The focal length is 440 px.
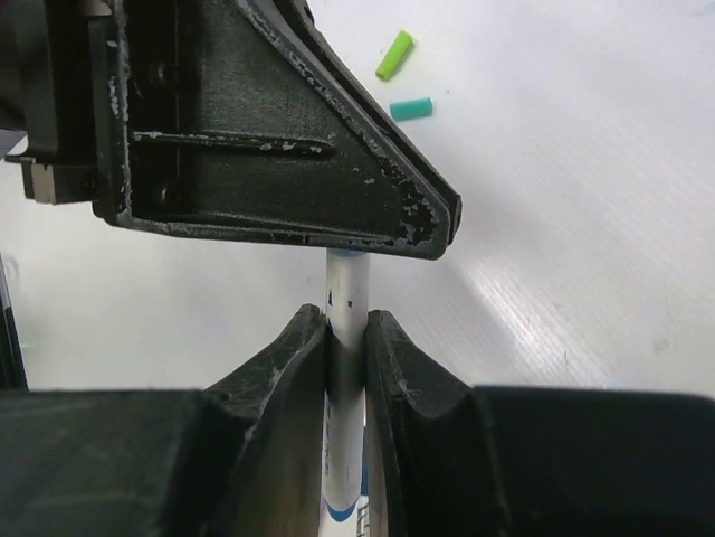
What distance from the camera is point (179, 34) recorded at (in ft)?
0.345

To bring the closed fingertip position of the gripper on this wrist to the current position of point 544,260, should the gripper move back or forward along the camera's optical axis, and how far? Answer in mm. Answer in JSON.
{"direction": "forward", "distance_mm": 124}

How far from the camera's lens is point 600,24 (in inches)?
11.75

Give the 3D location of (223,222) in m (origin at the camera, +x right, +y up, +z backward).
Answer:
(-0.034, 0.011, -0.113)

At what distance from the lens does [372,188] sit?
0.342ft

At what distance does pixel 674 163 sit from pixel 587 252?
0.238 ft

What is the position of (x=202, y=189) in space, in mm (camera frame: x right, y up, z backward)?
(-40, 20, -114)

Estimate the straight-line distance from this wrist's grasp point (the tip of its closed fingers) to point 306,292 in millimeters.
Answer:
185

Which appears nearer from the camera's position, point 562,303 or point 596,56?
point 562,303

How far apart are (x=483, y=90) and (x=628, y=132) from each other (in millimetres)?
101

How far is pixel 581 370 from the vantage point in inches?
9.84

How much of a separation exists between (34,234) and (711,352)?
1.992 feet

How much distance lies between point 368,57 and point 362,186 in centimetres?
30.6

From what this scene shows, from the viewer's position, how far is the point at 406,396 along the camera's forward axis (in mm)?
74

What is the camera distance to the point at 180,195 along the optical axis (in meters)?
0.116

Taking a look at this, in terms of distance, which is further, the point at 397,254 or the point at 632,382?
the point at 632,382

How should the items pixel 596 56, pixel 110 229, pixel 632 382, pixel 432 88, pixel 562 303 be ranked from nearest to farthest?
pixel 632 382 < pixel 562 303 < pixel 596 56 < pixel 432 88 < pixel 110 229

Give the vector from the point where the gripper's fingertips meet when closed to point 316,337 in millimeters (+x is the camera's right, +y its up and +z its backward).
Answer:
(-7, 0, 37)

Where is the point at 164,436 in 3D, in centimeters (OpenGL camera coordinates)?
(-1.4, -1.2, -3.1)

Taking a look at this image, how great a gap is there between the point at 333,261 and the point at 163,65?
65mm

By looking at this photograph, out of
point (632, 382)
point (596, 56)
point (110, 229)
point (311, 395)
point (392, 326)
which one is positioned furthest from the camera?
point (110, 229)

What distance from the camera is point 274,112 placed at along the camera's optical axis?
0.345ft

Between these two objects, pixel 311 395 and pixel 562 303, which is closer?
pixel 311 395

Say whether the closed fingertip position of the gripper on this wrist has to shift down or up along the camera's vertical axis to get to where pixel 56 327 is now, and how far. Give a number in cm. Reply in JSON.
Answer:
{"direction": "down", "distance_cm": 4.3}

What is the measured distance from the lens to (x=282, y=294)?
339 millimetres

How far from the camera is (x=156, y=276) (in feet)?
1.295

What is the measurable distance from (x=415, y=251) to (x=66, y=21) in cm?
9.6
